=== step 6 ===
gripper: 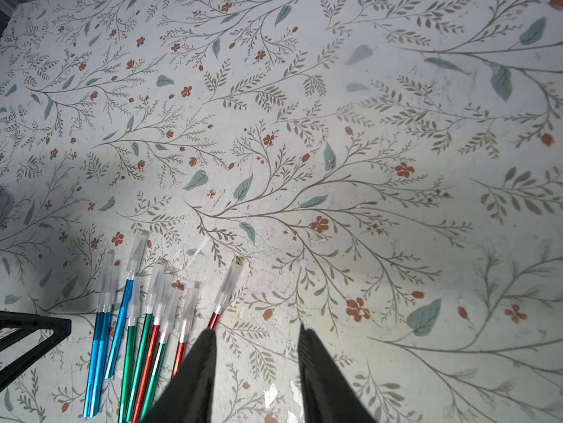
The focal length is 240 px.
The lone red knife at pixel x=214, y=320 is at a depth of 0.23 meters.
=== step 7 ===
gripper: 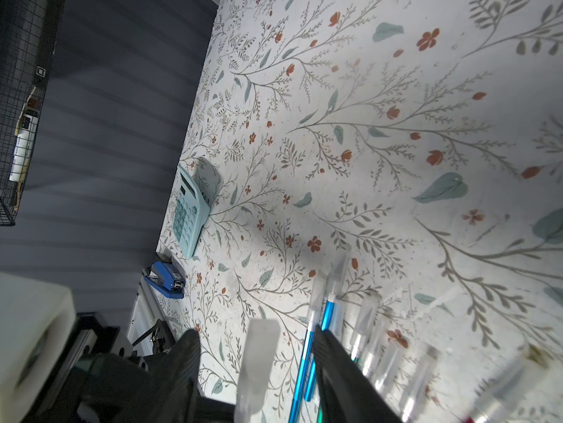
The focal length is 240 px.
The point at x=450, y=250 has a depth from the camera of 0.18 meters.
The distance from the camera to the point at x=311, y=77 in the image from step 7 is 0.31 meters.
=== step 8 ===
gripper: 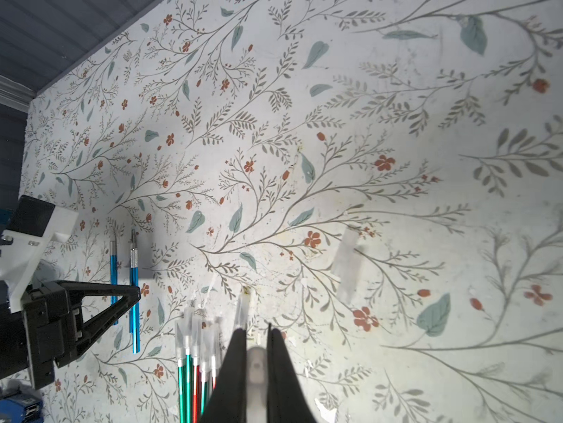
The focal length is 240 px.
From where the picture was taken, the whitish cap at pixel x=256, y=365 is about 0.08 meters away.
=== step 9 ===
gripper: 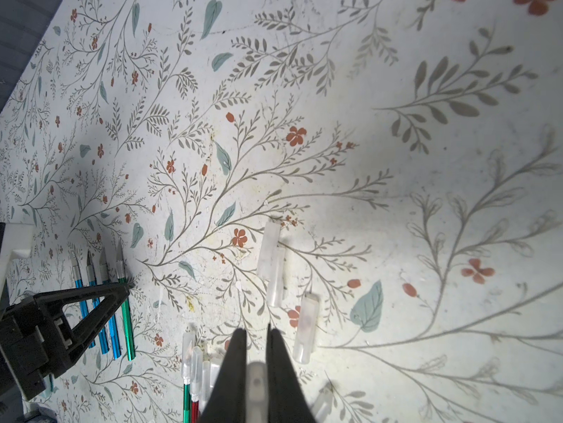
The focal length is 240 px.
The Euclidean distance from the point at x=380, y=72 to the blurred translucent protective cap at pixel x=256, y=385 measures 0.16 meters.
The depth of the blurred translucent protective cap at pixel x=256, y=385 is 0.07 meters.
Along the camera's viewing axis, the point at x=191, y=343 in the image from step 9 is 0.23 meters out.
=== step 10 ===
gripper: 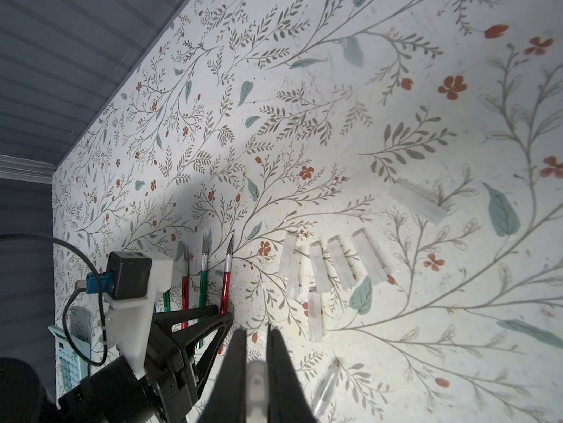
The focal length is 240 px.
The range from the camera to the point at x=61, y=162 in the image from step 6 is 0.33 meters.
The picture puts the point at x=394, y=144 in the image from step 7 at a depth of 0.22 meters.
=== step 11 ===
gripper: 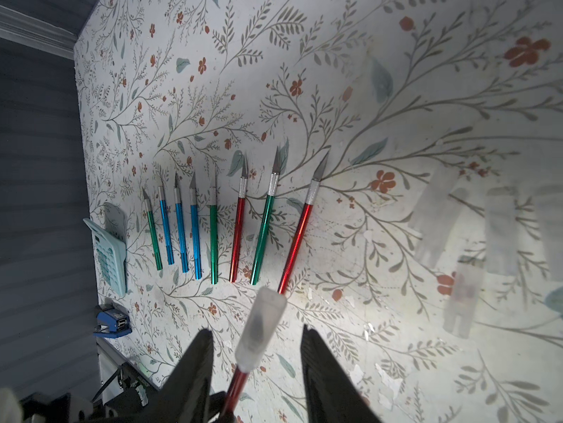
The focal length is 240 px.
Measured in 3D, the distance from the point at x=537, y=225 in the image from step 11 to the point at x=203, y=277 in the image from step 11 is 0.31 meters.
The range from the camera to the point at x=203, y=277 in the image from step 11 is 0.31 meters.
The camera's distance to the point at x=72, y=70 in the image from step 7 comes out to 0.44 meters.
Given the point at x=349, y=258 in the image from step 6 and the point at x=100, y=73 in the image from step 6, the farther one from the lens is the point at x=100, y=73 in the image from step 6.
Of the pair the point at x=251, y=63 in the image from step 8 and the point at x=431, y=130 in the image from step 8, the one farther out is the point at x=251, y=63 in the image from step 8.
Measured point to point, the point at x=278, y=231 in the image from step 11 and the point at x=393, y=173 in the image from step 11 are 0.11 meters apart.
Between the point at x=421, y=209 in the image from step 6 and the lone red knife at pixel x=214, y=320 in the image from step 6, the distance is 0.21 meters.
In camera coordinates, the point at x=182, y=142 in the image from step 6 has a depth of 0.29 meters.
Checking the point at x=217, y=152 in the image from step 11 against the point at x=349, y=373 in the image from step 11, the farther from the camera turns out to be the point at x=217, y=152 in the image from step 11.
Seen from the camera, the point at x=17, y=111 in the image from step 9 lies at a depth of 0.42 meters.
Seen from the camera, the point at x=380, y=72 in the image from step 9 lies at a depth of 0.15 meters.
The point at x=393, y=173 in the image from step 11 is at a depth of 0.17 meters.
